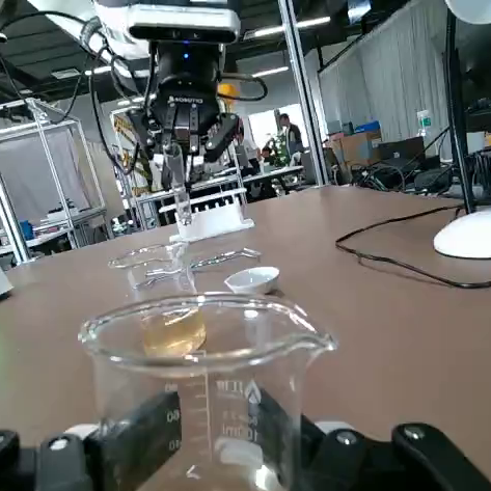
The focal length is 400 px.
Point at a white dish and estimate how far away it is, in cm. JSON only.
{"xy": [252, 280], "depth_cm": 49.5}
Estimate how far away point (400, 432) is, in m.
0.108
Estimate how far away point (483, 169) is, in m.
0.716
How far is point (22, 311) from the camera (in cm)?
70.8
